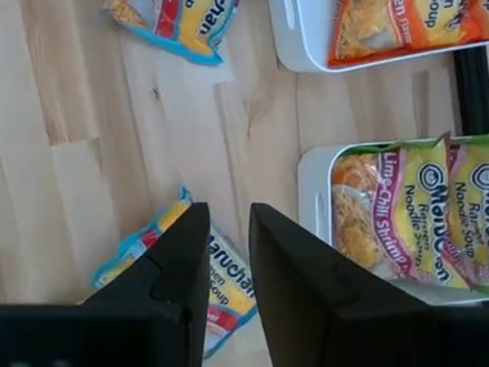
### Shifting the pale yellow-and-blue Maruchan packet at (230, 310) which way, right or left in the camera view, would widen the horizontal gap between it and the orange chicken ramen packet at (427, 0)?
left

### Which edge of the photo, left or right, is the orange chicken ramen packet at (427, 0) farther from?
left

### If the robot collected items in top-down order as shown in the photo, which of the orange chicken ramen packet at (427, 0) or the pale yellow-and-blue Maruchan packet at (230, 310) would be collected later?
the pale yellow-and-blue Maruchan packet

